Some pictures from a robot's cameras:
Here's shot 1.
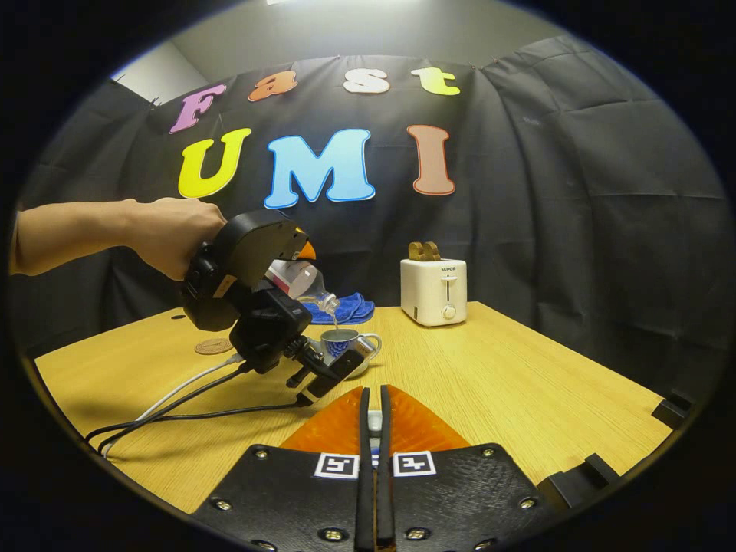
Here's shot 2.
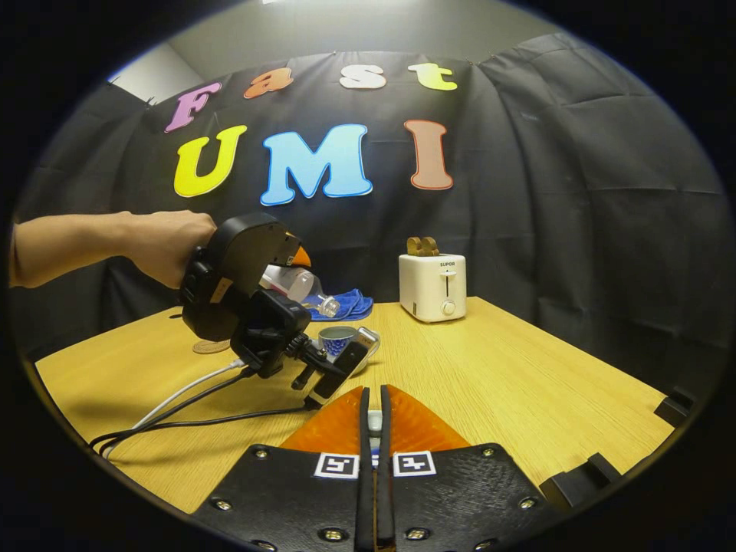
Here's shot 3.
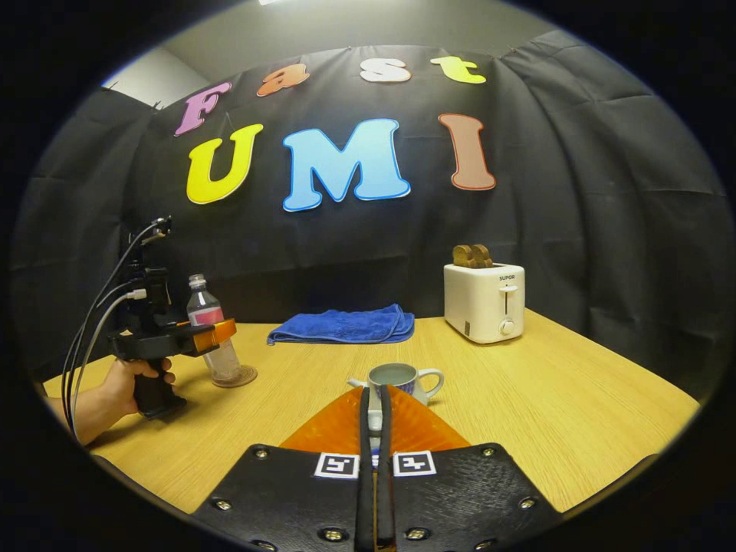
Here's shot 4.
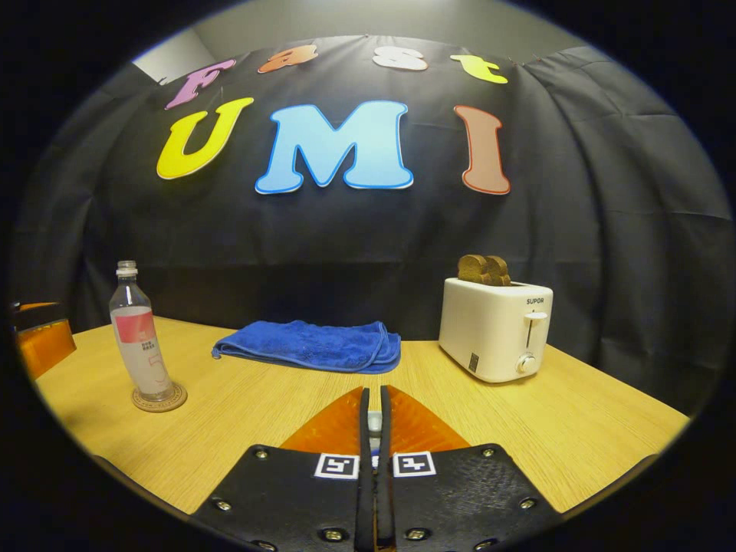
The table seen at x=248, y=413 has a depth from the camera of 0.231 m.
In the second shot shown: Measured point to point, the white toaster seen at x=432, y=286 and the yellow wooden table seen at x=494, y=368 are 0.261 m apart.
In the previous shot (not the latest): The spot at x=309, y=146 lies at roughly 0.627 m from the camera.
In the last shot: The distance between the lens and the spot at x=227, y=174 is 0.483 m.
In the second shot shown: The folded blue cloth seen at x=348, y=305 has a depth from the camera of 0.656 m.
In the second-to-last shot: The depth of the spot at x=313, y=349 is 0.511 m.
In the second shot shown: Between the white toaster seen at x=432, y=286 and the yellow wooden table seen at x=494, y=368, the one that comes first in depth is the yellow wooden table.
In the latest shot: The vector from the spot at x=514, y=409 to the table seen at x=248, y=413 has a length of 0.341 m.
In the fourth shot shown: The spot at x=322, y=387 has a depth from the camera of 0.323 m.
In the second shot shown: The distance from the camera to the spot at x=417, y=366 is 0.341 m.
